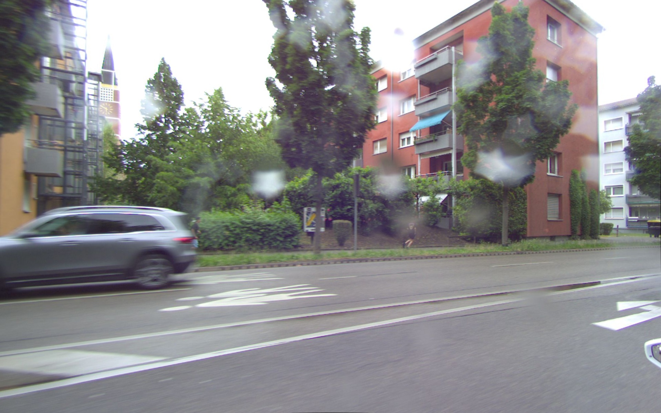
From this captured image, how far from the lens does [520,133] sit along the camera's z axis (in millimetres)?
14931

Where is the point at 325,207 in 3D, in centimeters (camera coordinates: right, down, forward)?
(-38, -9, 1720)

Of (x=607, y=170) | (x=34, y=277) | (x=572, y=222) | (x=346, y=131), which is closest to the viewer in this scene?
(x=34, y=277)

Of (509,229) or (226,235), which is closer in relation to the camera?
(226,235)

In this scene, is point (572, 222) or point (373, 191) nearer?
point (373, 191)

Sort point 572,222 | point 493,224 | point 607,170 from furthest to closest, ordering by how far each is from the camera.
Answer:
point 607,170, point 572,222, point 493,224

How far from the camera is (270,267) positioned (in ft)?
34.3

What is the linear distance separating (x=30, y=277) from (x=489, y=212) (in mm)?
19047

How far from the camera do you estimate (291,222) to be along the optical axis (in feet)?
48.7

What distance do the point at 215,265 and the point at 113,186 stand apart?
27.0m

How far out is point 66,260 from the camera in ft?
20.8

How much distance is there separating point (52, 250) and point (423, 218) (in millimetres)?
17250

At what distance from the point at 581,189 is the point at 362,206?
57.0 ft

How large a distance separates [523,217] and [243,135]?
1902 centimetres

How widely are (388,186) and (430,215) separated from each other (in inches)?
144

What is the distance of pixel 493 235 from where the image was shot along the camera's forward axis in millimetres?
19962

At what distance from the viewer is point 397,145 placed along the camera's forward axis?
28.9 meters

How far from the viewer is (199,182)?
2110 cm

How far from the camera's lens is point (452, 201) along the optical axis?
2288 cm

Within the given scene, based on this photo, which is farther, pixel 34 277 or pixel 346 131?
pixel 346 131

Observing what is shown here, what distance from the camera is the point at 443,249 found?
14.4 metres

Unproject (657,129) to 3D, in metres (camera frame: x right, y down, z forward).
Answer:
(20.89, -4.92, 21.85)

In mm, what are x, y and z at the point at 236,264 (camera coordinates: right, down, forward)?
(-2997, 1656, 10531)
